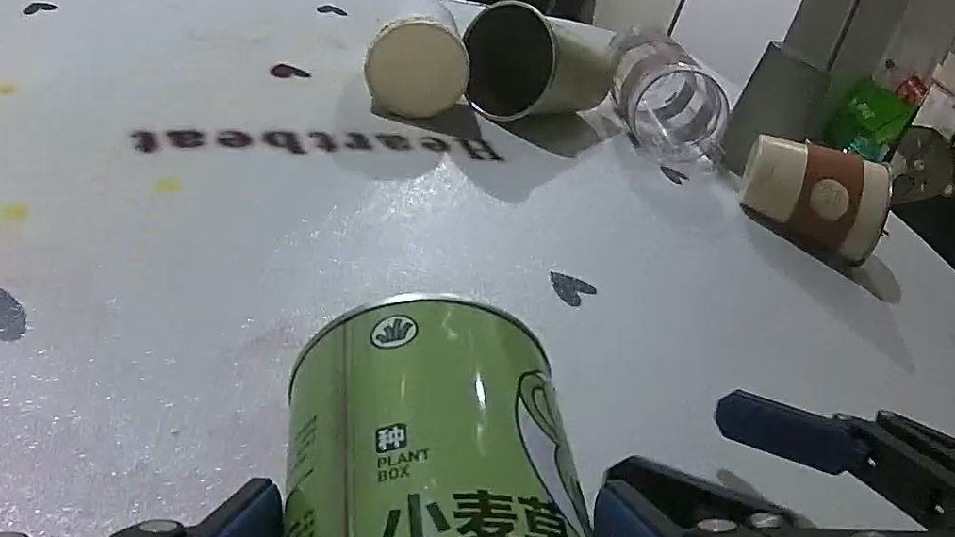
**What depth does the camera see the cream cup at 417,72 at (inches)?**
16.2 in or so.

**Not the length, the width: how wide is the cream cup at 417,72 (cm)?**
Probably around 6.4 cm.

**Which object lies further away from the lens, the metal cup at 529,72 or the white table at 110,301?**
It's the metal cup.

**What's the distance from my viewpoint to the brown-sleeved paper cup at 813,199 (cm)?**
About 43.8 cm.

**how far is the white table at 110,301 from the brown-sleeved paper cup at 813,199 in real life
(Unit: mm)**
Just about 439 mm.

